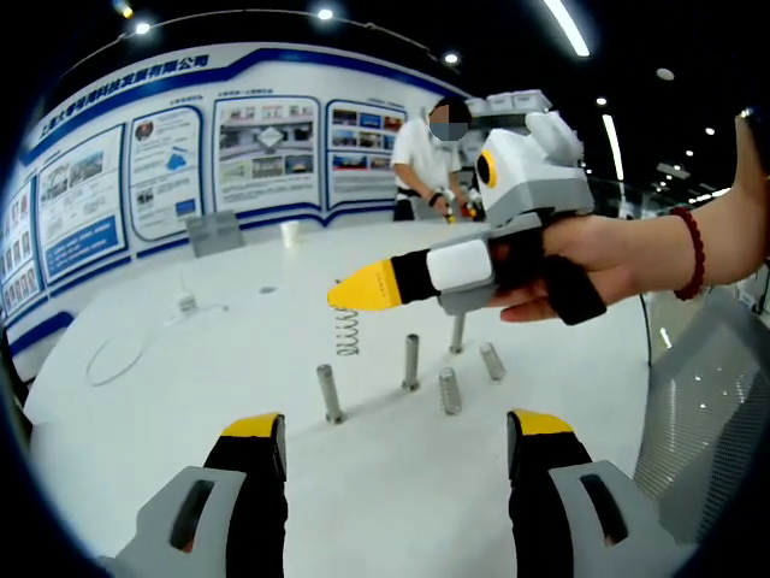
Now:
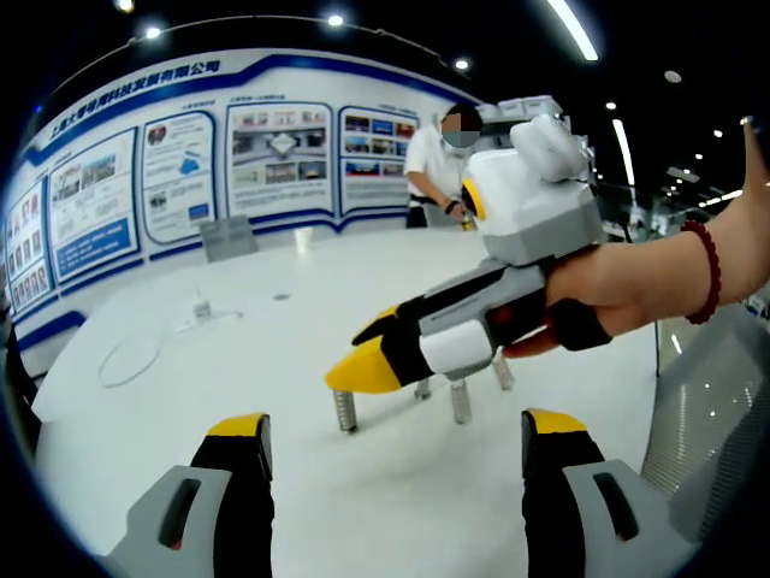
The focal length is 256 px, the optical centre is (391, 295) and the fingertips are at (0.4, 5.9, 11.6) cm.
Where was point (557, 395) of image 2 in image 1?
[548, 385]
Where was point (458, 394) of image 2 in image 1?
[448, 384]
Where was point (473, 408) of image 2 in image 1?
[463, 399]
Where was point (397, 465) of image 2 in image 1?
[386, 456]
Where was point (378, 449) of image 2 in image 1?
[366, 440]
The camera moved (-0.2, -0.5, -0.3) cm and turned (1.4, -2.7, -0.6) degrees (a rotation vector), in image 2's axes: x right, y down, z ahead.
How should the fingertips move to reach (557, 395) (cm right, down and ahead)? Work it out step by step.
In image 1: (548, 385)
Lens distortion: too large to triangulate
Estimated depth ≈ 21.9 cm
Right of the camera ≈ 18.0 cm
Down from the camera ≈ 10.9 cm
From the fingertips = (right, down, depth) - fingertips = (18.0, 10.9, 21.9) - (0.4, 5.9, 11.6) = (17.6, 5.0, 10.3) cm
Between the fingers? no
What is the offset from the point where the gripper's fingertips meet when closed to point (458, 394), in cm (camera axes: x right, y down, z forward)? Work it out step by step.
In image 1: (448, 384)
Lens distortion: small
With the camera's turn undone = (448, 384) rotated by (-1.4, 2.7, 0.6) degrees = (460, 393)
Parallax in x = 460 - 458 = 2 px, too small to triangulate
Estimated depth ≈ 23.4 cm
Right of the camera ≈ 6.7 cm
Down from the camera ≈ 9.8 cm
From the fingertips = (right, down, depth) - fingertips = (6.7, 9.8, 23.4) - (0.4, 5.9, 11.6) = (6.3, 3.9, 11.8) cm
Between the fingers? no
